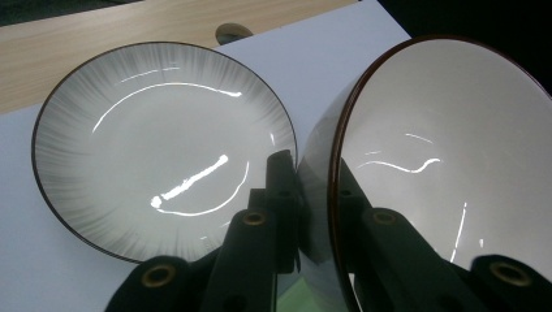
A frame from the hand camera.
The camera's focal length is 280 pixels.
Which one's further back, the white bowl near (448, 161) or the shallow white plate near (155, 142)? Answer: The shallow white plate is deeper.
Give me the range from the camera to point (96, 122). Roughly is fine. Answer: The camera is 21cm from point (96, 122).
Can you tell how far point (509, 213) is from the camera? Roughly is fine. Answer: Depth: 11cm.
